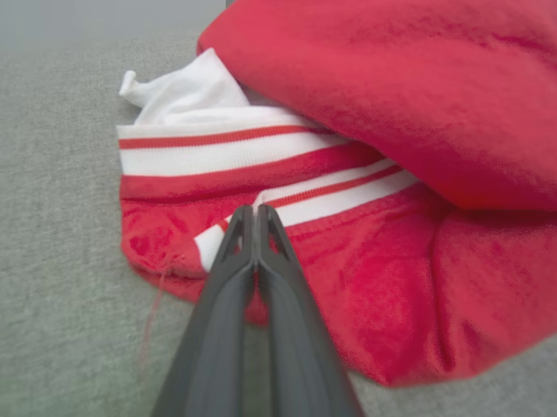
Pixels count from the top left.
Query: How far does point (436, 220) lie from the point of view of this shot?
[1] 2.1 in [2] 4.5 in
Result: 2
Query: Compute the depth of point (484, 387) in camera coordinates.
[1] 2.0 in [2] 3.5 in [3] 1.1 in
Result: 2
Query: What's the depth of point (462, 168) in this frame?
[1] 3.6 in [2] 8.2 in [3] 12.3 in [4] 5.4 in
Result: 1
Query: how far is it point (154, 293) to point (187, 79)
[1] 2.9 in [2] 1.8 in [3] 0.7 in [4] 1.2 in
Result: 1
